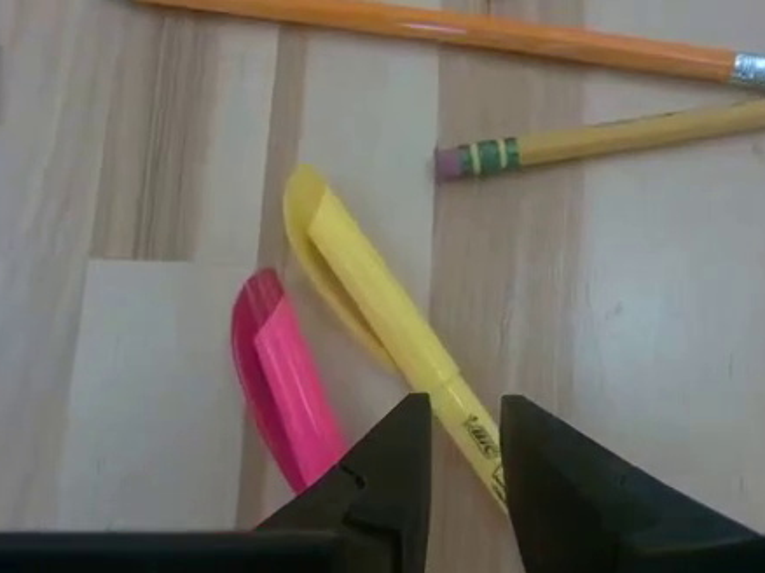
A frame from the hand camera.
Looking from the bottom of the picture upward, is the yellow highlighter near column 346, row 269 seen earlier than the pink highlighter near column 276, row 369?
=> no
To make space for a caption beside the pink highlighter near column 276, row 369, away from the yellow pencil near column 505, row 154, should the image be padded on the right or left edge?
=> left
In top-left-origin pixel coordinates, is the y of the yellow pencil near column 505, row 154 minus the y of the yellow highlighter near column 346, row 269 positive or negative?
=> negative
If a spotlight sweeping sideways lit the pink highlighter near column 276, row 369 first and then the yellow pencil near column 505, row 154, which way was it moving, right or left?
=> right
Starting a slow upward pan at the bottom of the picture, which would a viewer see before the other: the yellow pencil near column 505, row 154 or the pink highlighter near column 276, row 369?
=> the pink highlighter
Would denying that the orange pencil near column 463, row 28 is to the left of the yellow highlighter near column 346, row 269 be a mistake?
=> no
